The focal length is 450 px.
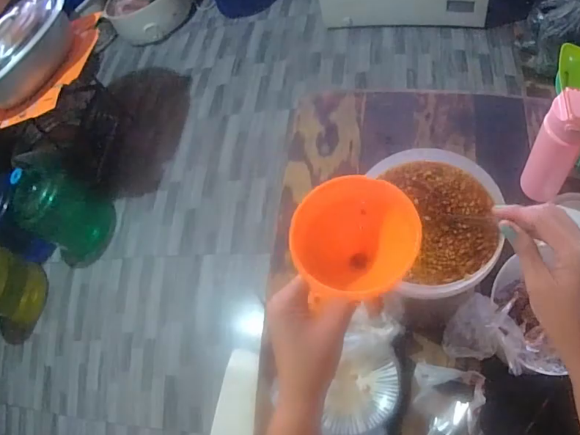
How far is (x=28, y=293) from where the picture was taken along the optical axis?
1.632 meters

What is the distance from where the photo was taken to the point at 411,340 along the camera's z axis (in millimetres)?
596

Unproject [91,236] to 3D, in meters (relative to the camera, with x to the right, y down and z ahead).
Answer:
(-0.771, 0.039, 1.622)

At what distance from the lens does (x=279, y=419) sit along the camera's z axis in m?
0.318

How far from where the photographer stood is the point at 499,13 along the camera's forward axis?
5.321ft

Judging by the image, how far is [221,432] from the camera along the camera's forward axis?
900mm

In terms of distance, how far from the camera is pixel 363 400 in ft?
1.862

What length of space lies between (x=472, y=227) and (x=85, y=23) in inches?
58.52

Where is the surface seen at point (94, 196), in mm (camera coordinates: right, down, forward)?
(-771, -110, 1656)

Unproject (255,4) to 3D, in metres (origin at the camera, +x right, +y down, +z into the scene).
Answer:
(-0.216, -1.026, 2.004)

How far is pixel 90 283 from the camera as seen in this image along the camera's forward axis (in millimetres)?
1611

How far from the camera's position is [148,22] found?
6.588 ft

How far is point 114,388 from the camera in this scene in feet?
4.598
